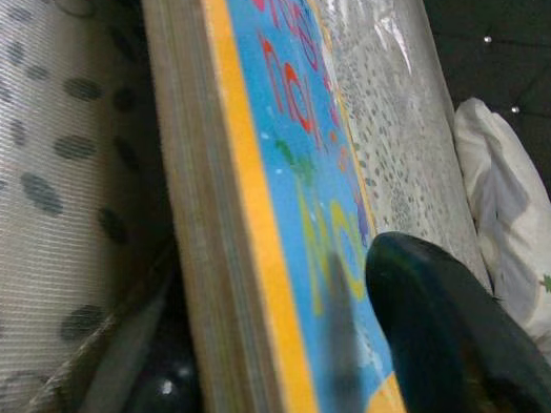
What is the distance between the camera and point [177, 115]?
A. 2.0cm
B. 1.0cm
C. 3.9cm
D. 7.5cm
D.
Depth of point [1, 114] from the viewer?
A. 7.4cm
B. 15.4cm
A.
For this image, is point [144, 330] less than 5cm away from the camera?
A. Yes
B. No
B.
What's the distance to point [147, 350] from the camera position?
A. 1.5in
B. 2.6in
B.
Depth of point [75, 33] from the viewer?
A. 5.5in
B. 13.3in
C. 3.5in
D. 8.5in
C.
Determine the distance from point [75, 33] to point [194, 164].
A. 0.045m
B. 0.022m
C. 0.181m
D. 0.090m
A.
